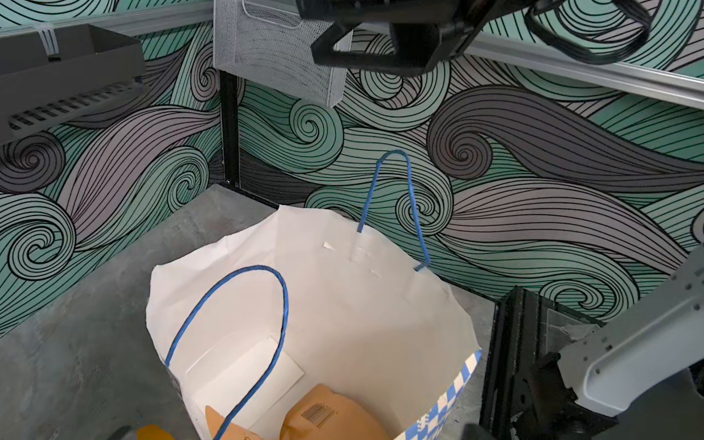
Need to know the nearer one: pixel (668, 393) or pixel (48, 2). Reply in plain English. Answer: In the depth comparison of pixel (668, 393) and pixel (48, 2), the closer one is pixel (48, 2).
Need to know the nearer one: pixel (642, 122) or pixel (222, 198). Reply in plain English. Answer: In the depth comparison of pixel (642, 122) and pixel (222, 198), the closer one is pixel (642, 122).
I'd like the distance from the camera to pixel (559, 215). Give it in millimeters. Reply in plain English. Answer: The distance from the camera to pixel (559, 215) is 714 millimeters.
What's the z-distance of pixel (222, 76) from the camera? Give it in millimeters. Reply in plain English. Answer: Measured from the camera, pixel (222, 76) is 819 millimeters away.
